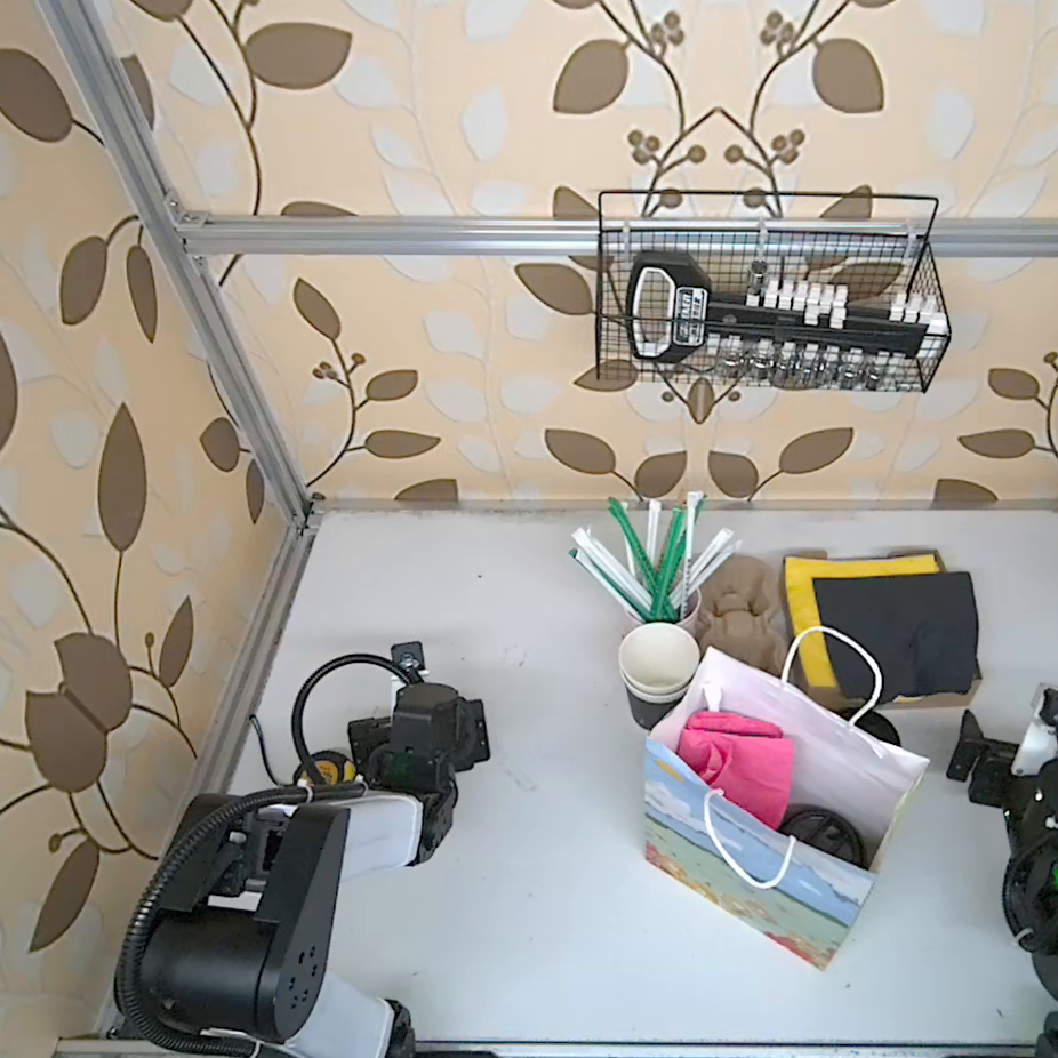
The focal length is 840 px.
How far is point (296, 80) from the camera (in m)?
0.837
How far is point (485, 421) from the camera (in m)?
1.149
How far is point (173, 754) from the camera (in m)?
0.990
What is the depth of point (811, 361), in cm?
88.4
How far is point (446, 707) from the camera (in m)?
0.763
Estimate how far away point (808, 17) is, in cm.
78.7
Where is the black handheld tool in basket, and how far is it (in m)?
(673, 314), 0.860 m
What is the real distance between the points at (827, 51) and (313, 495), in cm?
89.8
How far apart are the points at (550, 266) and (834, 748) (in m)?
0.625
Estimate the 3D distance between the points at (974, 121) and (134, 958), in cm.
98.6
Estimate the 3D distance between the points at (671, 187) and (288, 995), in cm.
82.3
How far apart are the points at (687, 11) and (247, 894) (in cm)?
82.3
